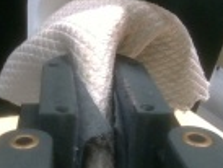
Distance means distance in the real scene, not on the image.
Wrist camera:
### How far is the point at x=12, y=167 to the point at x=134, y=150? Roughly is fine.
1 inch

### depth of the point at x=162, y=129
Roughly is fine.
3 inches

### Could you estimate how far the point at x=4, y=28 is from the camera? Roughly is fine.
36 inches

### Does the point at x=12, y=167 or the point at x=90, y=167 sit farther from the camera?
the point at x=90, y=167

### At what distance from the camera does the point at x=108, y=136 appear? Roughly is fine.
3 inches

### From the point at x=4, y=28, how far is the point at x=162, y=129? Roughly is fine.
35 inches

